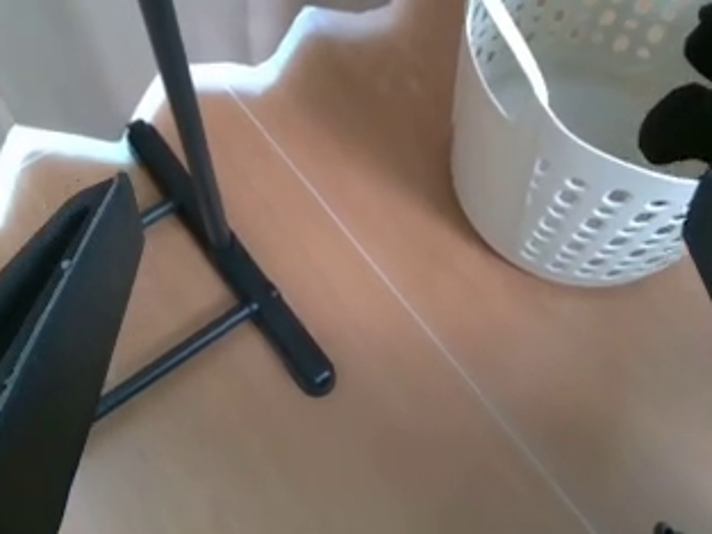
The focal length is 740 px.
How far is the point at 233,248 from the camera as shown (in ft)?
2.81

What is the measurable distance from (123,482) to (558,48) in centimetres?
73.6

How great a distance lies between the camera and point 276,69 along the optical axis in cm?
100.8

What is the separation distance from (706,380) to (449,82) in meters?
0.50

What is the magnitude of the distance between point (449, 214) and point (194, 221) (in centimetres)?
31.0

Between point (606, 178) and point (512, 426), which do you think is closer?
point (606, 178)

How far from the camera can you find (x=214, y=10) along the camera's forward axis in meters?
0.86

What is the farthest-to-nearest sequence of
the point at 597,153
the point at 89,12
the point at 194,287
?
1. the point at 194,287
2. the point at 89,12
3. the point at 597,153

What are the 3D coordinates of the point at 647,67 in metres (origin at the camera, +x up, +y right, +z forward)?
(0.259, 0.377, 0.947)

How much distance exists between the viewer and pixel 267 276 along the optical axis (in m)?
0.89

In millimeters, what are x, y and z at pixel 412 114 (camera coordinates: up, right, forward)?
(204, 76, 987)

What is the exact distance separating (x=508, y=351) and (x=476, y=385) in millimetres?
56

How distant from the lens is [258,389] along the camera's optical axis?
0.83m

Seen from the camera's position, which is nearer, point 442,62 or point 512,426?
point 512,426

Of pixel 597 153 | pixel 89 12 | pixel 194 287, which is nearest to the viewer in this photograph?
pixel 597 153

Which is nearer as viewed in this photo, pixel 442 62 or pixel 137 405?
pixel 137 405

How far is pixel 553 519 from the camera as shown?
795 mm

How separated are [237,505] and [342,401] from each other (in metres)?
0.15

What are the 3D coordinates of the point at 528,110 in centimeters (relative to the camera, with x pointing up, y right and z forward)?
(12.4, 13.6, 57.9)

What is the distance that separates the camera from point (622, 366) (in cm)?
86.0

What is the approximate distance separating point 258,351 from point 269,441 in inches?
4.01

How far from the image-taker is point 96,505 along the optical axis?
30.75 inches

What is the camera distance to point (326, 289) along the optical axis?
88.3 centimetres
